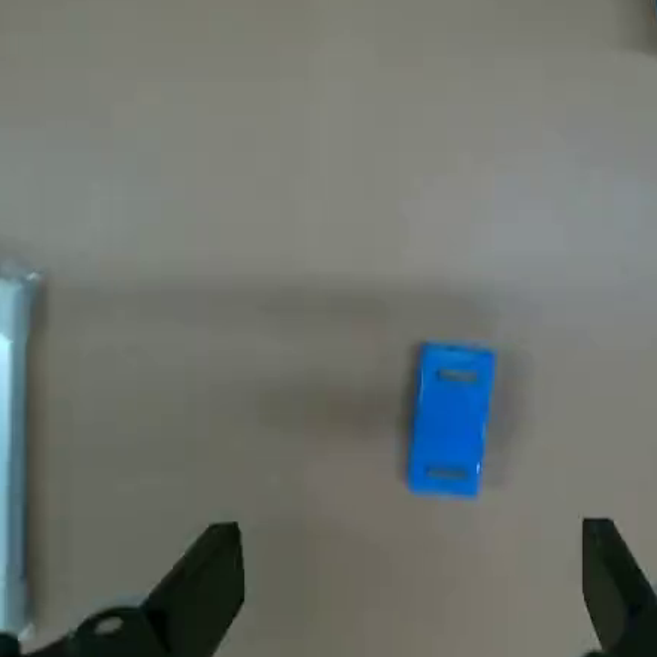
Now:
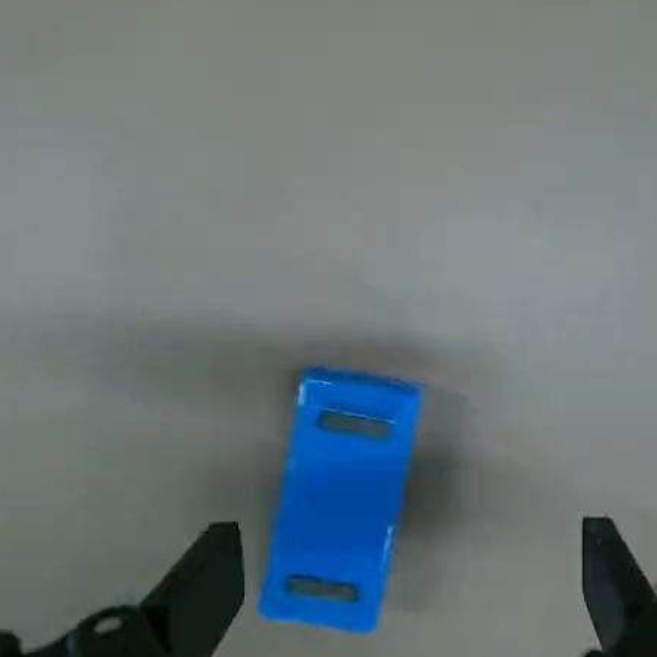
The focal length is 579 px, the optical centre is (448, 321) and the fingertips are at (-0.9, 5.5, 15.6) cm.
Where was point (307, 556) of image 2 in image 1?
[434, 454]
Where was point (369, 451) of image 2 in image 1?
[467, 393]
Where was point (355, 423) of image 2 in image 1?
[458, 376]
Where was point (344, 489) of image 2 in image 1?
[454, 416]
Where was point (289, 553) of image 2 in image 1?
[423, 451]
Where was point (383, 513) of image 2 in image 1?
[477, 431]
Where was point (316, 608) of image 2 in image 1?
[441, 483]
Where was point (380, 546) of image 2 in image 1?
[477, 450]
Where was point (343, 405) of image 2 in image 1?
[450, 367]
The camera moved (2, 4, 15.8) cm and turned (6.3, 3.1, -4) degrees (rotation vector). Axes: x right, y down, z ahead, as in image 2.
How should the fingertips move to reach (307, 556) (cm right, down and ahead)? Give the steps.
Match in image 1: (434, 454)
Lens distortion: small
Corrected for the turn = (434, 454) rotated by (-6.3, -3.1, 4) degrees = (390, 521)
Disparity in x = 390 - 307 = 83 px
Pixels from centre = 390 - 448 = -58 px
Depth = (focal length × move right - pixels from centre × move ahead) / disparity = (579 × 2 - (-58) × 15.8) / 83 = (1158 - (-916.4)) / 83 = 2074.4 / 83 = 25.0 cm
Right of the camera = (x - centre x) × depth / focal length = (307 - 448) × 25.0 / 579 = -6.1 cm
Down from the camera = (y - centre y) × depth / focal length = (556 - 321) × 25.0 / 579 = 10.1 cm
From the fingertips = (right, down, depth) - fingertips = (-6.1, 10.1, 25.0) - (-0.9, 5.5, 15.6) = (-5.2, 4.6, 9.4) cm
Between the fingers? no
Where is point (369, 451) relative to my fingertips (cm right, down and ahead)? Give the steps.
Match in image 1: (467, 393)
Lens distortion: small
Corrected for the turn = (467, 393) rotated by (-6.3, -3.1, 4) degrees = (428, 459)
Disparity in x = 428 - 369 = 59 px
Pixels from centre = 428 - 448 = -20 px
Depth = (focal length × move right - pixels from centre × move ahead) / disparity = (579 × 2 - (-20) × 15.8) / 59 = (1158 - (-316)) / 59 = 1474 / 59 = 25.0 cm
Right of the camera = (x - centre x) × depth / focal length = (369 - 448) × 25.0 / 579 = -3.4 cm
Down from the camera = (y - centre y) × depth / focal length = (451 - 321) × 25.0 / 579 = 5.6 cm
From the fingertips = (right, down, depth) - fingertips = (-3.4, 5.6, 25.0) - (-0.9, 5.5, 15.6) = (-2.5, 0.1, 9.4) cm
Between the fingers? no
